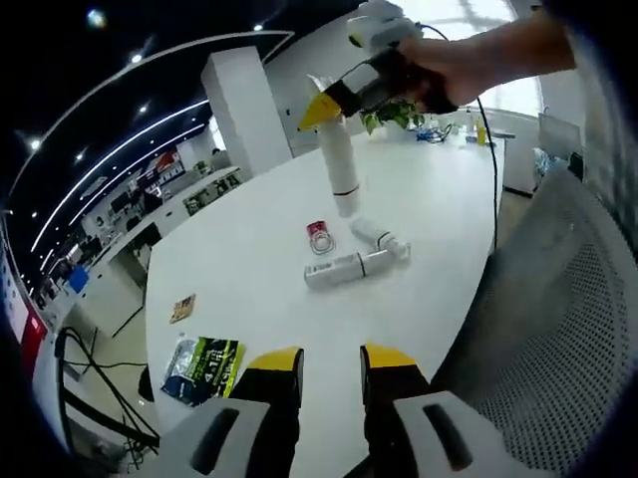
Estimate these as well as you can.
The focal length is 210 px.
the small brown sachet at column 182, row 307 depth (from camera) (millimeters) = 349
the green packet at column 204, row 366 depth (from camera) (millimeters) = 226
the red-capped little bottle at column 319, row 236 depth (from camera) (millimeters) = 369
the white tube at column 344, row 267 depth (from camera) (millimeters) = 284
